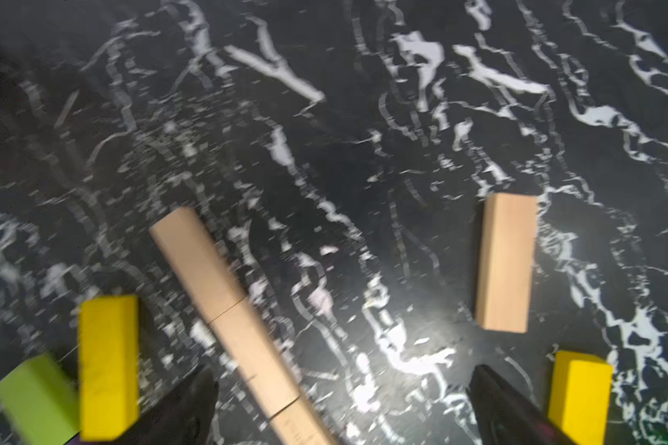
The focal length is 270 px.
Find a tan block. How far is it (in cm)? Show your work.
Position in the image: (182, 238)
Edge pixels: (168, 214), (227, 309)
Apparent size = sqrt((227 - 168)^2 + (309 - 214)^2) = 112 px
Actual size ≈ 7.5 cm
Depth = focal length * actual size / apparent size = 270 * 7.5 / 112 = 18.1 cm
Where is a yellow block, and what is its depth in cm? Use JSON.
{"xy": [107, 330], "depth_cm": 18.9}
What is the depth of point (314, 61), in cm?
20.3
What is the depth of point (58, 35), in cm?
20.2
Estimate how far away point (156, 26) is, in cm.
20.2
